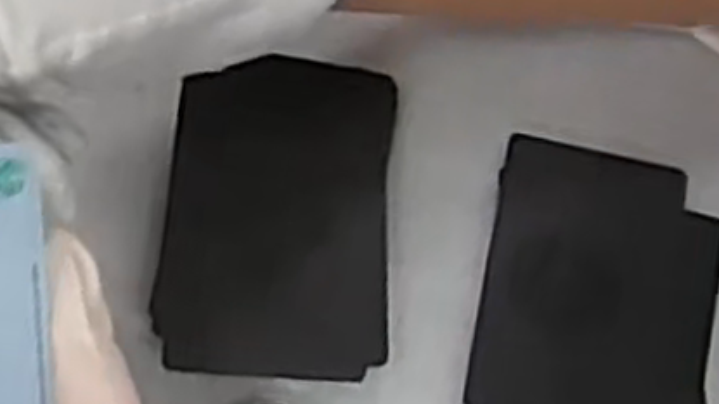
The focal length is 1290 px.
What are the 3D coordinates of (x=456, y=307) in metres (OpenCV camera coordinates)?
(0.027, 0.030, 0.366)

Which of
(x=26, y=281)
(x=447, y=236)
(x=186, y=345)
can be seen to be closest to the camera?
(x=26, y=281)

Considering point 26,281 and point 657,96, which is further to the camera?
point 657,96

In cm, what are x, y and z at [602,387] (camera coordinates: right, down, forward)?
(6.7, 5.1, 35.9)

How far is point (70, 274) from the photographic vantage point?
0.270m

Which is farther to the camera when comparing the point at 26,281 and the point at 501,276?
the point at 501,276

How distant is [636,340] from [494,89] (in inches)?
3.32

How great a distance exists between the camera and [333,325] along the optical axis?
342 millimetres

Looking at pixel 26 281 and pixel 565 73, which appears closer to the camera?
pixel 26 281

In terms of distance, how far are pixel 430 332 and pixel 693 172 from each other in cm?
9.3

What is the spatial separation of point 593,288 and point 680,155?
5.0 centimetres

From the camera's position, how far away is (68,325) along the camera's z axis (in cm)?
26.6

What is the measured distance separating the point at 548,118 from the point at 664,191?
0.040 meters

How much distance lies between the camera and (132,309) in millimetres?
353

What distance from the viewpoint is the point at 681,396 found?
359 millimetres

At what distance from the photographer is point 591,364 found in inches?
14.22

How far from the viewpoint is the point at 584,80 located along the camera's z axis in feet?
1.285

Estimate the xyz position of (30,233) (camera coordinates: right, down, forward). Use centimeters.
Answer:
(-6.7, 0.6, 26.0)

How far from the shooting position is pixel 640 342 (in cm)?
36.5

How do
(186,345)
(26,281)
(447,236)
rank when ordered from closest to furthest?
(26,281), (186,345), (447,236)

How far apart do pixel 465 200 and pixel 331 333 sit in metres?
0.063

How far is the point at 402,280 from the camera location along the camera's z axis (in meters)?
0.369
